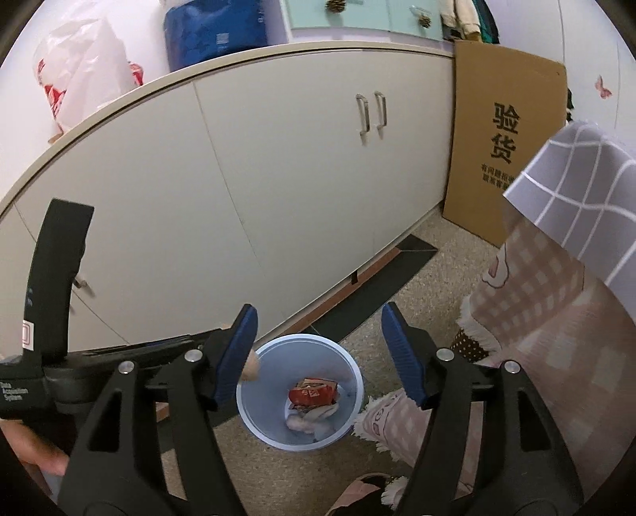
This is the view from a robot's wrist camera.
Taking the surface at (337, 432) as the reference, how far behind it is the surface at (312, 134) in depth? 0.145 m
Determine whether the red snack wrapper at (312, 393) is positioned at a distance of less than 0.4 m from the camera. True or false? False
Find the depth of the surface at (357, 401). 0.360 m
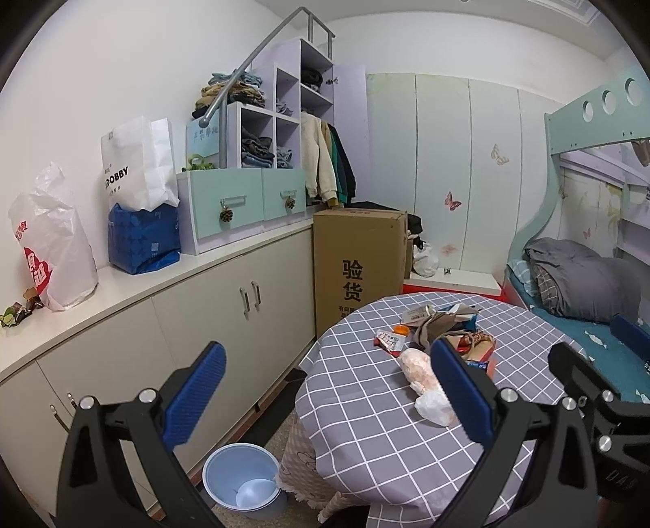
Taking the round table at (366, 439) as the reference, how far behind it is the surface at (369, 298) in depth? 1.011 m
Determine whether the cabinets at (203, 317) is positioned at a distance of less than 0.4 m from the camera. True or false? False
Find the depth of the tall cardboard box at (358, 260). 1.216 m
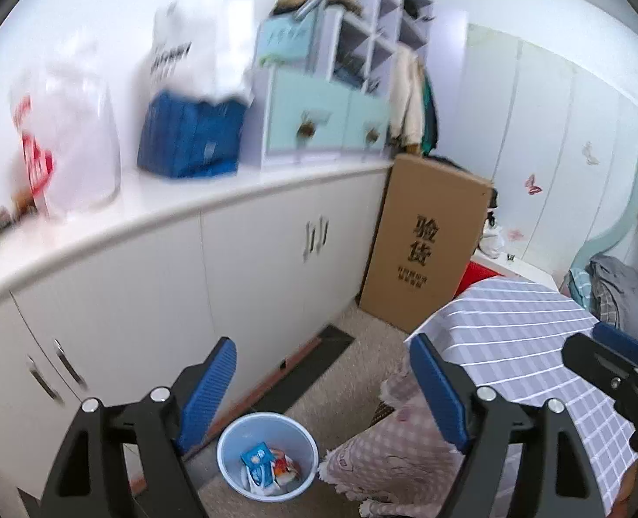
Determine whether the cabinet at (241, 291) is positioned at a distance of less than 0.9 m from the camera. True or false? True
Find the depth of the bin at (267, 455). 0.637 m
